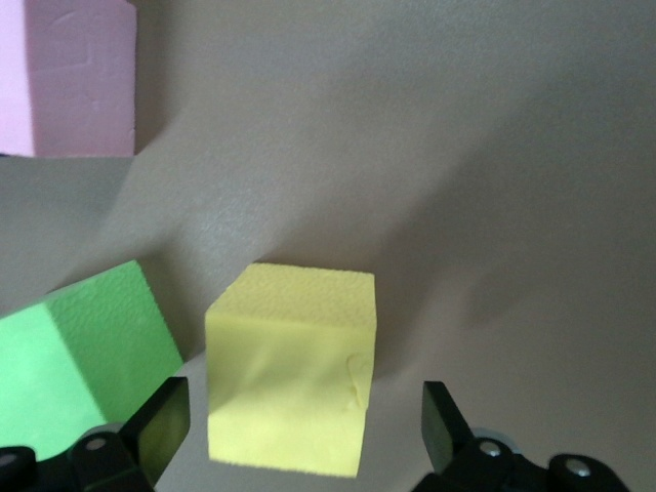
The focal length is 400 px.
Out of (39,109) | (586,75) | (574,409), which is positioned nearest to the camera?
(39,109)

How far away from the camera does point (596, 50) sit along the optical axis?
0.530 ft

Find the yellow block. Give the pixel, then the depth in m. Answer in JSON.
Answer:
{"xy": [289, 374], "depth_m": 0.141}

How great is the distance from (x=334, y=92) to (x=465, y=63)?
0.056 metres

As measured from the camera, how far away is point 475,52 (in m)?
0.165

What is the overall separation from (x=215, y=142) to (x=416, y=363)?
0.475ft

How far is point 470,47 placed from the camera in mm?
164

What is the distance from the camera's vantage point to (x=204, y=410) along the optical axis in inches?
8.59

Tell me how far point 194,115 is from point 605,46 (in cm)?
17.6

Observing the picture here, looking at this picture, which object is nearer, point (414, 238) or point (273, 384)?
point (273, 384)

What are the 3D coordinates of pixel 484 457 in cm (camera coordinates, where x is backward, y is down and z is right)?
(-10.1, 5.3, 3.9)

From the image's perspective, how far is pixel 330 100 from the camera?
17.4 cm

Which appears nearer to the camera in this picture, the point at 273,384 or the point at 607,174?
the point at 273,384

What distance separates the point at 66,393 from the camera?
0.149 metres

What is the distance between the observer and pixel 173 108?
17.9 centimetres

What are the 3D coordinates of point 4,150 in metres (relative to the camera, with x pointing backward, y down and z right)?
(-0.129, -0.033, -0.107)

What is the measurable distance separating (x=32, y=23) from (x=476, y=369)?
0.735ft

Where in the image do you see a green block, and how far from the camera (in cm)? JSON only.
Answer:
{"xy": [83, 349], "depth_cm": 15.2}

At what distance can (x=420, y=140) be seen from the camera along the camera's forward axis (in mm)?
175
